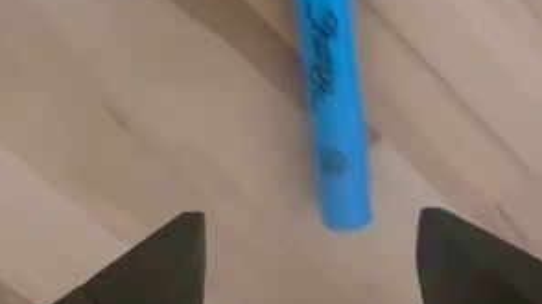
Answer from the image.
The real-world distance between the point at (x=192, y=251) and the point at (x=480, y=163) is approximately 15.7 cm.
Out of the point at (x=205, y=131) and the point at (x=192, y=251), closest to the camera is the point at (x=192, y=251).
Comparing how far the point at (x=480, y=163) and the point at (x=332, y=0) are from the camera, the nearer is the point at (x=332, y=0).
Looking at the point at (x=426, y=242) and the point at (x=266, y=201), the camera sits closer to the point at (x=426, y=242).
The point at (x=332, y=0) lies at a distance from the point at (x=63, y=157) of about 10.6 cm.
